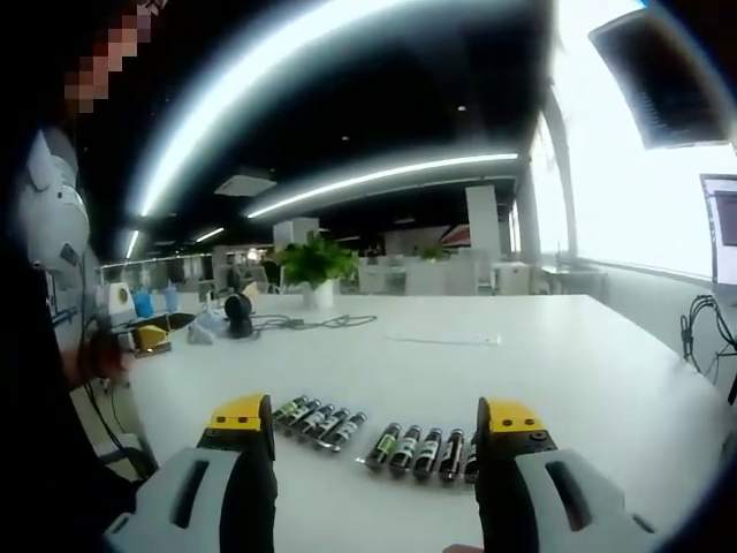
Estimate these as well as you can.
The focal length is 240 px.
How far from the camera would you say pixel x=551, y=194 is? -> Roughly 2245 mm.
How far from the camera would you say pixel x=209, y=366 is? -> Roughly 437 mm.
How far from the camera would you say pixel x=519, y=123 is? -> Roughly 2465 mm.
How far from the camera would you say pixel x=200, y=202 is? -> Roughly 3737 mm.
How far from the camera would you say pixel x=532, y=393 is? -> Roughly 286 mm.
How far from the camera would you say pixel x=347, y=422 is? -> Roughly 260 mm.
